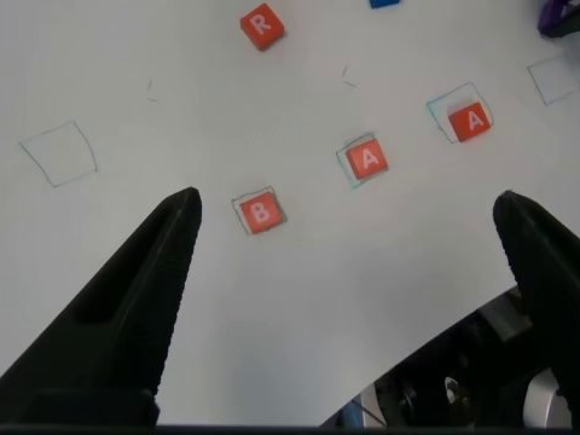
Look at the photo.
Check whether the distance from the camera to the surface at (531, 157) exceeds 20 centimeters. Write 1 for yes and 0 for no.
=> 1
In terms of depth, which comes first from the camera: the surface at (270, 106) or the surface at (110, 334)?
=> the surface at (110, 334)
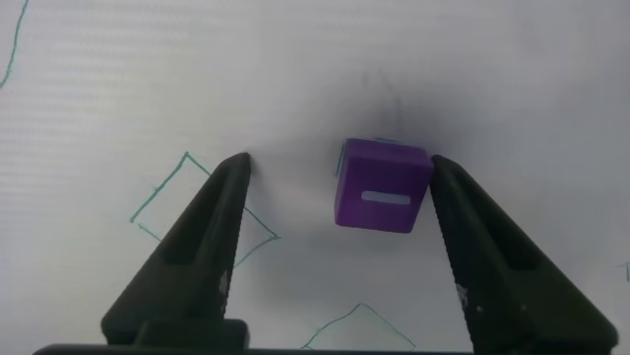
Check whether the distance from the camera to the surface at (413, 259) exceeds 7 centimeters. Write 1 for yes and 0 for no.
=> 1
In terms of depth, which comes first from the camera: the surface at (560, 249) or the surface at (531, 94)?
=> the surface at (531, 94)
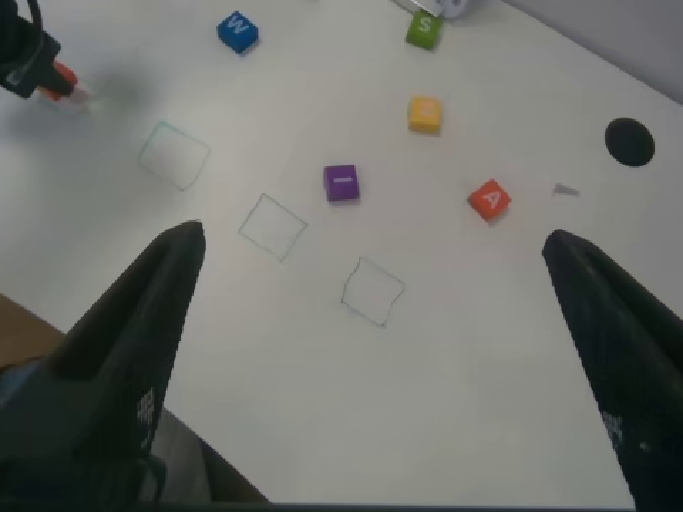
Check whether the distance from the camera to the surface at (279, 430) exceeds 60 centimeters. Write 1 for yes and 0 for no.
=> 0
